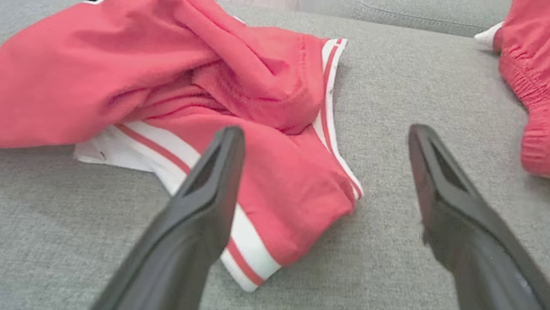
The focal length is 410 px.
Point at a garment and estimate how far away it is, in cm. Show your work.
Location: (140, 70)
Edge pixels: (27, 28), (359, 197)
Span in pixels = √((359 - 27)² + (197 - 28)²) = 373 px
Actual span ≈ 17.5 cm
Depth = focal length · actual span / span in pixels = 410 · 17.5 / 373 = 19.2 cm
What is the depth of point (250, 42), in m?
0.239
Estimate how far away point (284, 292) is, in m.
0.166
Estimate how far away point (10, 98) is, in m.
0.177
